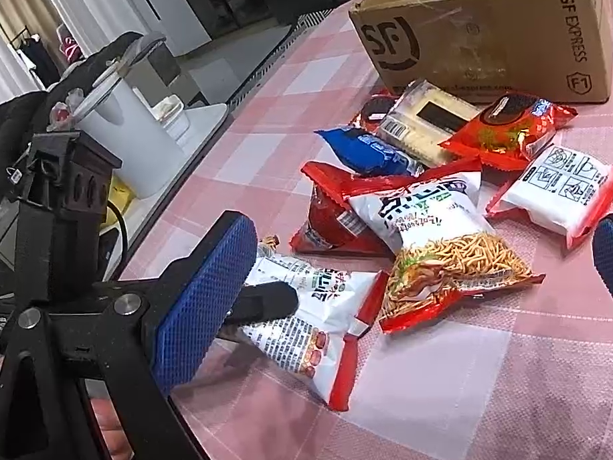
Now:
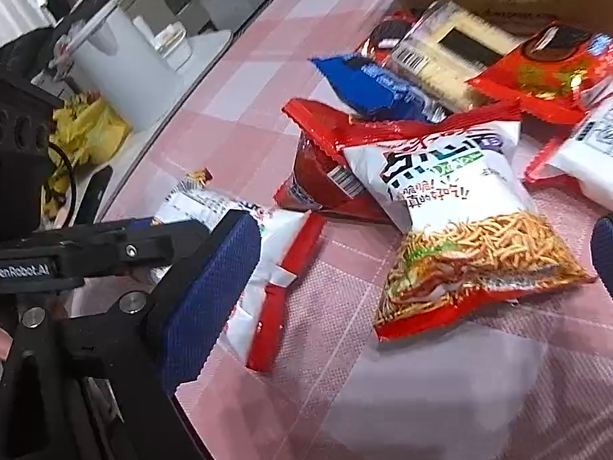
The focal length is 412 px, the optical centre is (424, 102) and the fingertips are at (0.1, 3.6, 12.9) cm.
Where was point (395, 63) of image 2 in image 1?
[384, 132]
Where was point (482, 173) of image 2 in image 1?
[450, 207]
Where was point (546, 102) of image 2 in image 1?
[500, 155]
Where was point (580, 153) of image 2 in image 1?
[525, 190]
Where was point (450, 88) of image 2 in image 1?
[427, 150]
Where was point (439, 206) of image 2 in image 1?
[421, 230]
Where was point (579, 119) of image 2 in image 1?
[525, 166]
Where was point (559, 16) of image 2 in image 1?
[511, 86]
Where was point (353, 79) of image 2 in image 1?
[352, 146]
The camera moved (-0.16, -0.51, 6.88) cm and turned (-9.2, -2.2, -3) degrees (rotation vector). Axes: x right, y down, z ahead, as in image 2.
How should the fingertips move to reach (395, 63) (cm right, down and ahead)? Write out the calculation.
Match in image 1: (384, 132)
Lens distortion: small
With the camera's turn undone = (384, 132) rotated by (9.2, 2.2, 3) degrees = (400, 64)
Shift in x = 400 - 395 = 5 px, too small to triangulate
Depth by eye ≈ 26.1 cm
Right of the camera = (x - centre x) · depth / focal length = (395 - 424) · 26.1 / 412 = -1.8 cm
Down from the camera = (y - centre y) · depth / focal length = (63 - 102) · 26.1 / 412 = -2.5 cm
From the fingertips = (right, down, depth) - fingertips = (-1.8, -2.5, 26.1) - (0.1, 3.6, 12.9) = (-1.9, -6.1, 13.2) cm
Would closing now pinch that exact spot? no
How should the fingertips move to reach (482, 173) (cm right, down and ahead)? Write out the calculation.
Match in image 1: (450, 207)
Lens distortion: small
With the camera's turn undone = (450, 207) rotated by (9.2, 2.2, 3) degrees = (461, 141)
Shift in y = 141 - 173 = -32 px
Pixels from centre = 141 - 102 = 39 px
Depth = (focal length · move down - pixels from centre · move ahead) / shift = (412 · (-0.51) - 39 · 6.88) / (-32) = (-210.12 - 268.32) / (-32) = -478.44 / (-32) = 15.0 cm
Right of the camera = (x - centre x) · depth / focal length = (482 - 424) · 15.0 / 412 = 2.1 cm
Down from the camera = (y - centre y) · depth / focal length = (173 - 102) · 15.0 / 412 = 2.6 cm
From the fingertips = (right, down, depth) - fingertips = (2.1, 2.6, 15.0) - (0.1, 3.6, 12.9) = (2.0, -1.0, 2.1) cm
Would closing now pinch that exact spot? no
